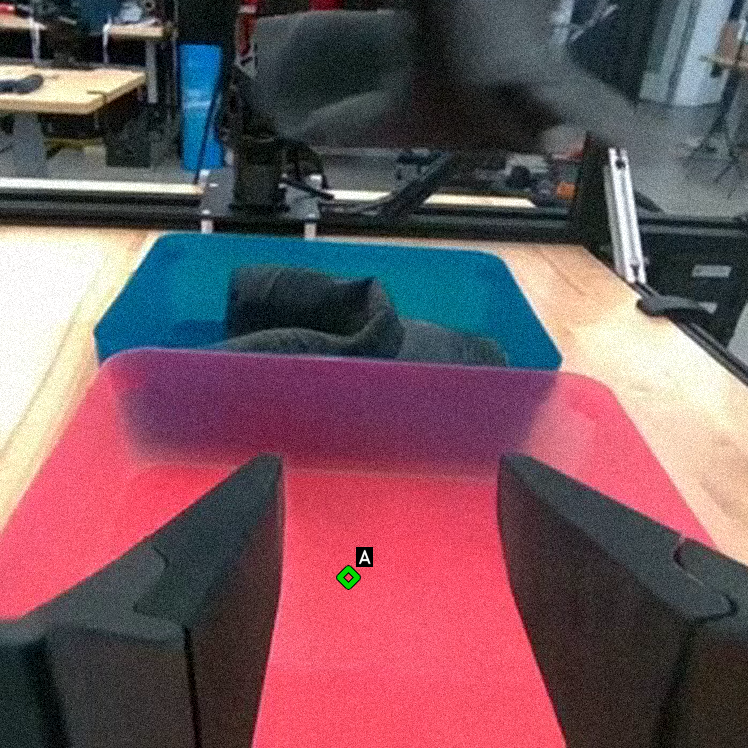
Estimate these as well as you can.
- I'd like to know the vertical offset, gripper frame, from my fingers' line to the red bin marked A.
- 14.1 cm down
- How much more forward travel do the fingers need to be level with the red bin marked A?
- around 16.7 cm
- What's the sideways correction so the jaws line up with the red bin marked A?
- 0.3 cm to the left
